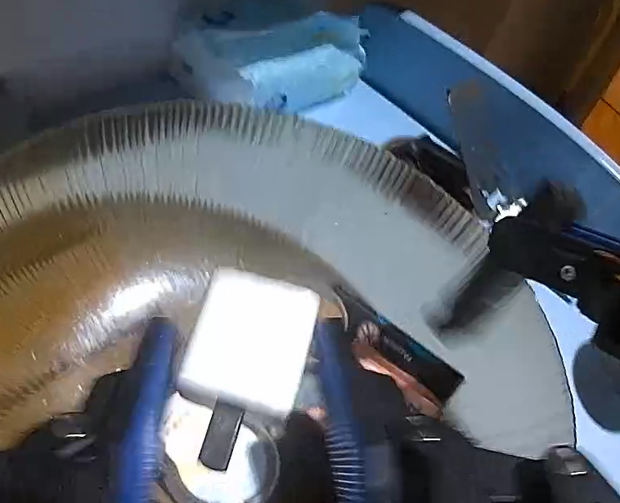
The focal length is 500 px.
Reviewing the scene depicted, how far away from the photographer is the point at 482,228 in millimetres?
238

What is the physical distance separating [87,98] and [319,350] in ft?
0.918

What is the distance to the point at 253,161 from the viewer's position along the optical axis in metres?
0.259

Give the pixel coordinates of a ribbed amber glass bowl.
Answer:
[2,247]

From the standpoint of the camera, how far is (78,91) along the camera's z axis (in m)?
0.300

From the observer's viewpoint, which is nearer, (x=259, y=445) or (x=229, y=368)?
(x=229, y=368)

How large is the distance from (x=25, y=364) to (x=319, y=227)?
17.0 centimetres

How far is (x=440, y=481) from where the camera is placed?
0.227 ft

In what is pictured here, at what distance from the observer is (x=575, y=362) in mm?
315

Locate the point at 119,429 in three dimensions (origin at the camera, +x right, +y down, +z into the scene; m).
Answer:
(-0.032, 0.032, 0.079)

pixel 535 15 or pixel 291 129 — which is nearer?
pixel 291 129

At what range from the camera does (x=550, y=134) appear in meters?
0.368

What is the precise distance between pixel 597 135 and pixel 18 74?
129.20 inches

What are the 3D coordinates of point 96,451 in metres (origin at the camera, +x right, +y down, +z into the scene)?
(-0.034, 0.034, 0.073)

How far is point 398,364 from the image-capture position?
0.232m

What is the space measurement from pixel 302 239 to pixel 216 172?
0.064 meters

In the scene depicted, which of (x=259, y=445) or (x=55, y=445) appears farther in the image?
(x=259, y=445)

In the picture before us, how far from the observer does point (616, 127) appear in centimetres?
288.6

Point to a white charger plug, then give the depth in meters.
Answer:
[249, 353], 0.105 meters
